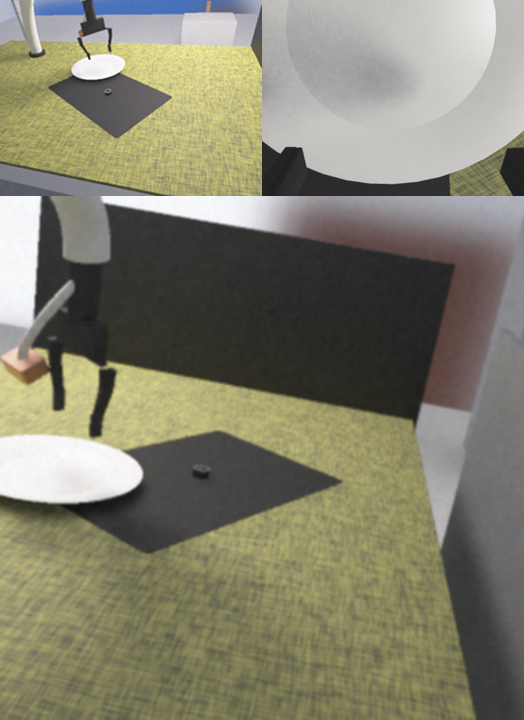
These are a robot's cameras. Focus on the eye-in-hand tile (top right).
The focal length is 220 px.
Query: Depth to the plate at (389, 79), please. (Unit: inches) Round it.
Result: 7 in
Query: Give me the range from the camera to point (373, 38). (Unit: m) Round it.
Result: 0.15 m
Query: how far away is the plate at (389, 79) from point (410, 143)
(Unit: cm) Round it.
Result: 6 cm
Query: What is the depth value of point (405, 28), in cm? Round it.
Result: 15 cm
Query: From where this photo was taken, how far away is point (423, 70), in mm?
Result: 167 mm
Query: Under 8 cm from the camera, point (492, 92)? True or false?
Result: False
